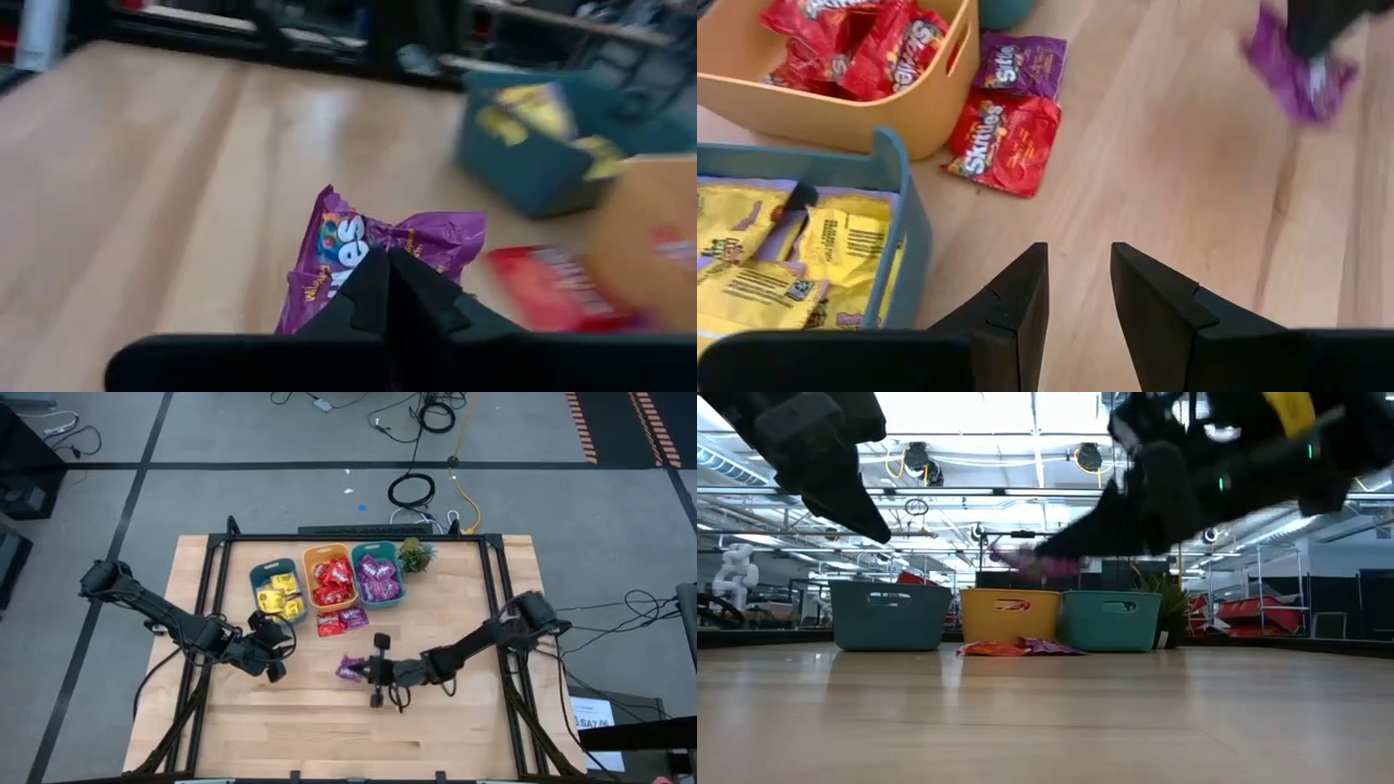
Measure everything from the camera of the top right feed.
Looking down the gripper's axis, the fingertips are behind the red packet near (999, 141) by 15.2cm.
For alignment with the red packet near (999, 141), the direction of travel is left.
